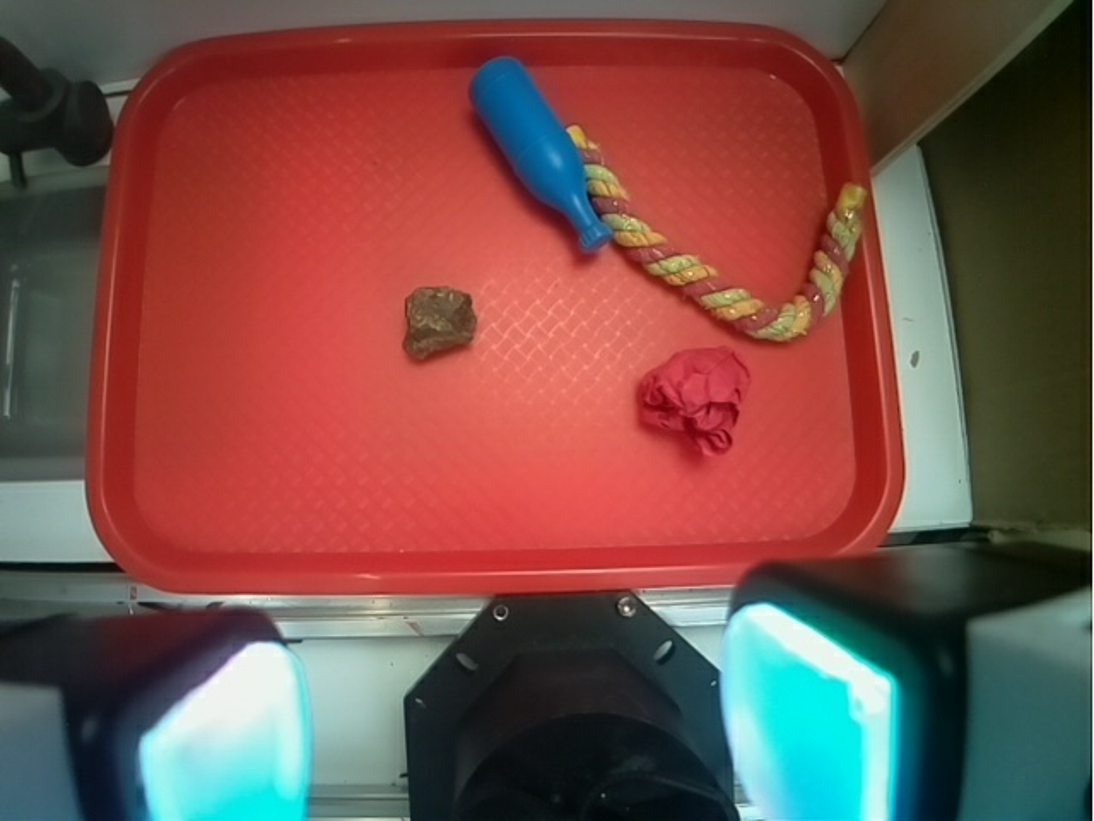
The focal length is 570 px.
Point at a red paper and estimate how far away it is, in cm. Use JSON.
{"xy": [693, 394], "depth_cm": 24.8}
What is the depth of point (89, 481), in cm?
27.0
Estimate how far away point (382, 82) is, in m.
0.303
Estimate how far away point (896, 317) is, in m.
0.305
